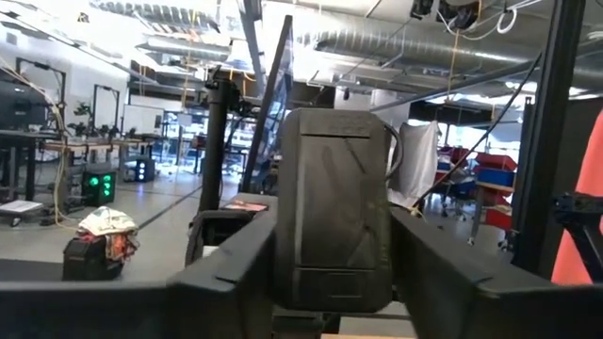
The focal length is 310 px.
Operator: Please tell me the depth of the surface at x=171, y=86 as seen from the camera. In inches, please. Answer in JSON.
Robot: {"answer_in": 200.4}
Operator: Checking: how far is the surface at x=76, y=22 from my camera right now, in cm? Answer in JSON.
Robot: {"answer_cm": 404.5}
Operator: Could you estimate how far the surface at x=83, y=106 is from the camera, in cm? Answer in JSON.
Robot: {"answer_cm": 443.5}
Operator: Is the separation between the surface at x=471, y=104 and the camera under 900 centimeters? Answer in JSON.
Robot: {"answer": true}
